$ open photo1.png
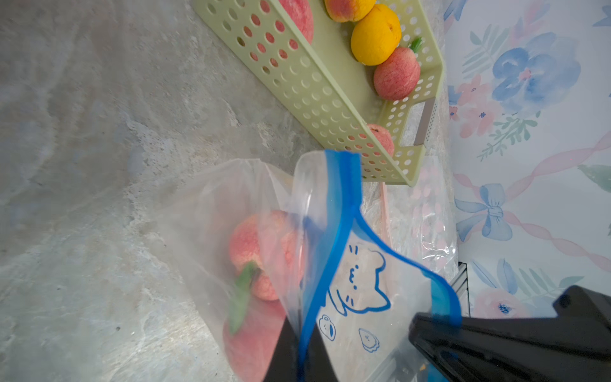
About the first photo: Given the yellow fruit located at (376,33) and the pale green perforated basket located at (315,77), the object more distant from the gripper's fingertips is the yellow fruit.
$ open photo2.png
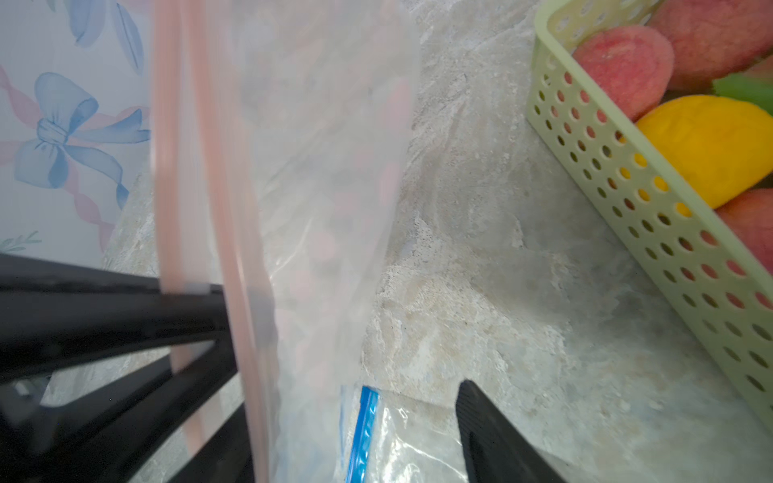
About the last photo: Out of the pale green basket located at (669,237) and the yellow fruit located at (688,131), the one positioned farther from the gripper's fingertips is the yellow fruit.
